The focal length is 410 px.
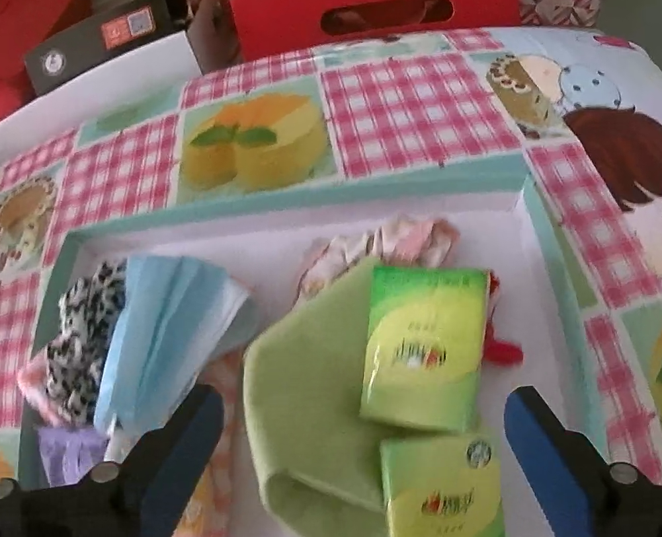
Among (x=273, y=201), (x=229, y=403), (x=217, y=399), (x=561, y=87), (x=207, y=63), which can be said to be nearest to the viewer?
(x=217, y=399)

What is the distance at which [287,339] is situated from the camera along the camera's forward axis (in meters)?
0.164

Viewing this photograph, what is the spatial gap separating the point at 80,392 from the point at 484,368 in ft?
0.651

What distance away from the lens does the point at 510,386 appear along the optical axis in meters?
0.173

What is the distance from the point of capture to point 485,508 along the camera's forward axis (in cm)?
12.8

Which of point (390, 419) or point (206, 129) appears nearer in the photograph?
point (390, 419)

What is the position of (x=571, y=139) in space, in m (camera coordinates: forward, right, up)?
(0.242, 0.169, 0.093)

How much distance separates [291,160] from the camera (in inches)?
10.49

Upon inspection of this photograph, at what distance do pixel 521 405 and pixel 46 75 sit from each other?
50.5 centimetres

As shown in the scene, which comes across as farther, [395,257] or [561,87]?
[561,87]

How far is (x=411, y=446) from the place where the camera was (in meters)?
0.141

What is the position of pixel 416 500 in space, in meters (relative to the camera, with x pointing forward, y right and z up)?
(0.131, 0.031, -0.086)

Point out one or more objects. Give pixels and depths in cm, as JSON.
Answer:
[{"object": "blue face mask", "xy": [168, 322], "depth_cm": 16.6}, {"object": "teal-rimmed white tray", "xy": [299, 208], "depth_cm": 22.3}, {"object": "green cloth", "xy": [313, 421], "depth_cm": 14.8}, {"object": "leopard-print scrunchie", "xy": [79, 339], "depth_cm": 16.7}]

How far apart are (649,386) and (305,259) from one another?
0.200 meters

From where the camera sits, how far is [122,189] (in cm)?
28.4

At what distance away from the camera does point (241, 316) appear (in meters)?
0.178

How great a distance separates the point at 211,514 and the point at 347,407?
8.1 centimetres

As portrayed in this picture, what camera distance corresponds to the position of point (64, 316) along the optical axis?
170 mm
